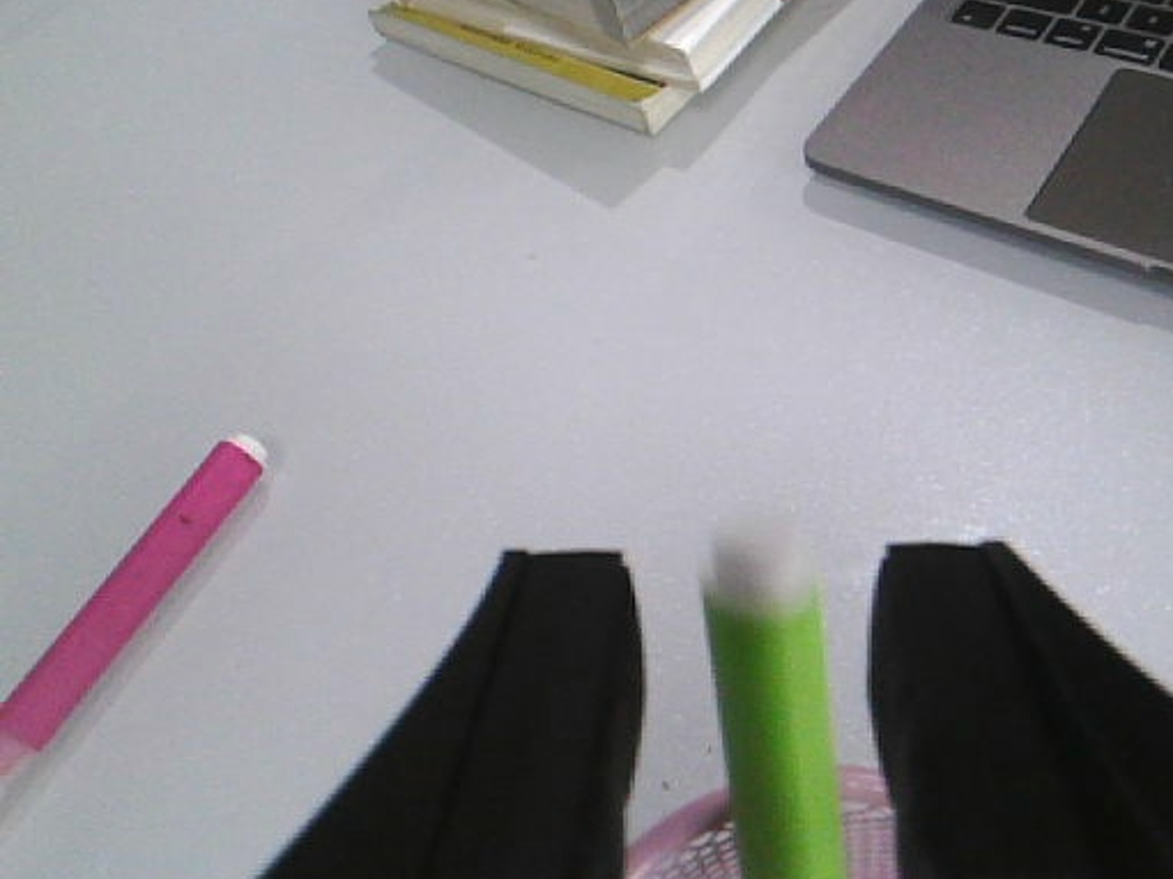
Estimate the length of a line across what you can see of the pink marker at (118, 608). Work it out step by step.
Actual size ~ 1.5 cm
Edges: (97, 591), (142, 628)
Apparent size = sqrt((142 - 97)**2 + (628 - 591)**2) = 58 px
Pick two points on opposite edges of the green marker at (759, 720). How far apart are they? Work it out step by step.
Actual size ~ 1.4 cm
Edges: (721, 724), (828, 713)
Apparent size = sqrt((828 - 721)**2 + (724 - 713)**2) = 108 px
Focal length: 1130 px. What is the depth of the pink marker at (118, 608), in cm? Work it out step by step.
Depth = focal length * actual size / apparent size = 1130 * 1.5 / 58 = 29.2 cm
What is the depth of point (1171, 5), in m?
0.43
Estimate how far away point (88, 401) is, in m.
0.38
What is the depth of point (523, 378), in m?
0.37
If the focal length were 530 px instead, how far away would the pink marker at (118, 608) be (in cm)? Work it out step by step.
Depth = focal length * actual size / apparent size = 530 * 1.5 / 58 = 13.7 cm
